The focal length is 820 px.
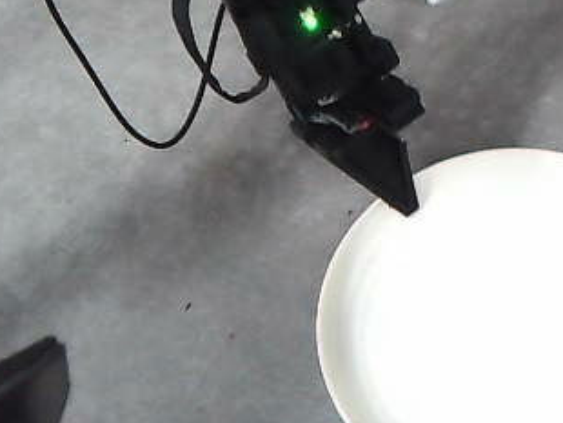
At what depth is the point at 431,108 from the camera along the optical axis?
1.866 feet

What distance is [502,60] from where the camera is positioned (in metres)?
0.571

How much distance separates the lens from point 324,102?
1.432 ft

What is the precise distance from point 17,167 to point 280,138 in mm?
230

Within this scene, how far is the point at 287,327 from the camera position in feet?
1.667

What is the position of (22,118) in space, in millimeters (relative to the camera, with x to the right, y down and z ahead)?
(-220, -80, 727)

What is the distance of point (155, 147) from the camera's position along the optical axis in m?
0.645

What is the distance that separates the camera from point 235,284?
54.1 centimetres

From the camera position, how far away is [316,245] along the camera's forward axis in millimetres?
535

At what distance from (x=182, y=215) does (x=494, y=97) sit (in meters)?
0.236

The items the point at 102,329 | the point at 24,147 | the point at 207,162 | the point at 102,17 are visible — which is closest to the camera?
the point at 102,329

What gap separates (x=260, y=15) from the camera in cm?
40.3

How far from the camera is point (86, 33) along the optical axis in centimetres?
77.1

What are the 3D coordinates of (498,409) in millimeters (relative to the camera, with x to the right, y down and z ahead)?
(114, 105, 430)

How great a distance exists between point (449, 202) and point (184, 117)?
0.820 feet

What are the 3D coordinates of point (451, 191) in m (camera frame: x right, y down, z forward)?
(0.104, -0.012, 0.496)

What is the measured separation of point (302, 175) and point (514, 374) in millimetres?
209

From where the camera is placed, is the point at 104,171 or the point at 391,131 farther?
the point at 104,171

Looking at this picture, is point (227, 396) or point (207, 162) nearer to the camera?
point (227, 396)

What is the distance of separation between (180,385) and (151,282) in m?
0.084

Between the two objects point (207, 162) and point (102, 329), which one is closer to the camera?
point (102, 329)

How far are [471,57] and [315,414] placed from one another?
28.0 cm

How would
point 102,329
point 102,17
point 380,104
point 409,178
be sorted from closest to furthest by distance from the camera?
point 380,104 < point 409,178 < point 102,329 < point 102,17
